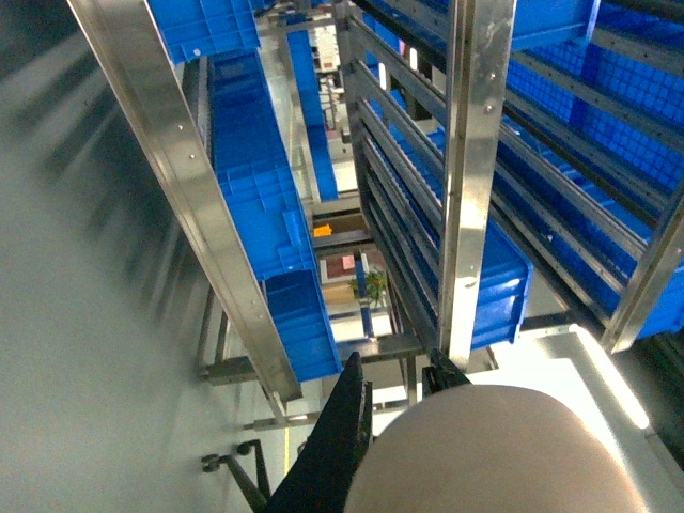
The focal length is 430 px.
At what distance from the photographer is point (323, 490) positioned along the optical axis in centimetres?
7.3

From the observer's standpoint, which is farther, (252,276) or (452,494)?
(252,276)

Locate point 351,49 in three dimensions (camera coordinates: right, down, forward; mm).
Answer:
(0, -759, 1507)

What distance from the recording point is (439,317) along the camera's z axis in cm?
121.3

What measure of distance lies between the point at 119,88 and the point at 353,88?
1095 mm

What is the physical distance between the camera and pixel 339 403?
9.4 centimetres

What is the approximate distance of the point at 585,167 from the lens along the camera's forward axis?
1.443m

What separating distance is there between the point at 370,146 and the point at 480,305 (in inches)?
31.84

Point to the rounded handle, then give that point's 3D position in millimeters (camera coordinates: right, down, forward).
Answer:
(492,454), at (24, 32, 74)

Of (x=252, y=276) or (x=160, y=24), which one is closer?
(x=160, y=24)

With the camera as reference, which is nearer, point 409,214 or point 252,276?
point 252,276

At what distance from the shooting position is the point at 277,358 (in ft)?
3.909

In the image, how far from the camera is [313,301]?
124.1 cm

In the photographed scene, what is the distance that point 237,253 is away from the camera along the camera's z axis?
913 millimetres

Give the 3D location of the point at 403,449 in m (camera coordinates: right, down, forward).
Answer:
(0.010, 0.034, 0.080)

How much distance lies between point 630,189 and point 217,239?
3.975ft

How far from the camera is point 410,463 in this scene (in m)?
0.076

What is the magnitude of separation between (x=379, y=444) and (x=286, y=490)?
0.064ft
